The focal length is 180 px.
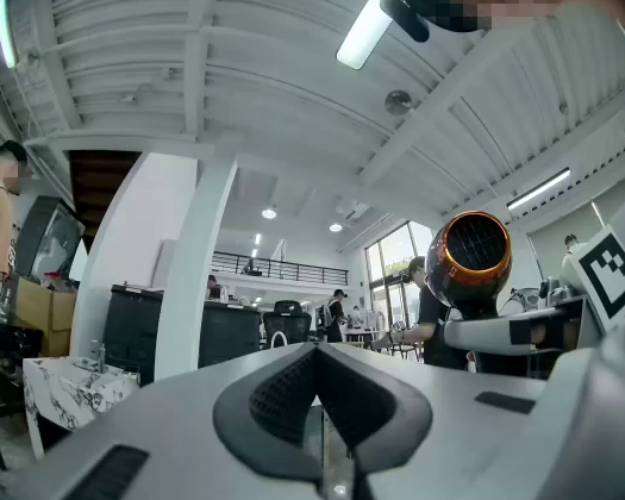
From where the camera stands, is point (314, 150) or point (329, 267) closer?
point (314, 150)

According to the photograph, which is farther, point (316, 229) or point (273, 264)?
point (316, 229)

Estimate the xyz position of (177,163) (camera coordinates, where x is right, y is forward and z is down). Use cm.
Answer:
(-198.3, 217.9, -128.5)

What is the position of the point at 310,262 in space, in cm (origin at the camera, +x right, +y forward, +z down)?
(-10.7, 798.2, 55.7)

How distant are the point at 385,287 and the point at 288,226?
190.97 inches

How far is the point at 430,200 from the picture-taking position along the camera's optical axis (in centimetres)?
252.9

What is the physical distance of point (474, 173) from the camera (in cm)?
192.0

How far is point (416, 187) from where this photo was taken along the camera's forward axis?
2310 mm

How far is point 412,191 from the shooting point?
2.376 meters

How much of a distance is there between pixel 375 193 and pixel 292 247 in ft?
19.589

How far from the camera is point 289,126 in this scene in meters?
1.593

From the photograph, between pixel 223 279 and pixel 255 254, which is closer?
pixel 223 279

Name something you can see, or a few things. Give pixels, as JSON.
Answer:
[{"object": "dryer", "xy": [472, 264]}]

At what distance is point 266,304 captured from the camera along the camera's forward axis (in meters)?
6.844

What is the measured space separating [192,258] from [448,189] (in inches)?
127.24

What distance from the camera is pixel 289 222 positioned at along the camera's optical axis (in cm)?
807.1

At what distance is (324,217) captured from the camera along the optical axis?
7.890 m

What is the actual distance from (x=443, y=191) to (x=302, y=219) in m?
6.233
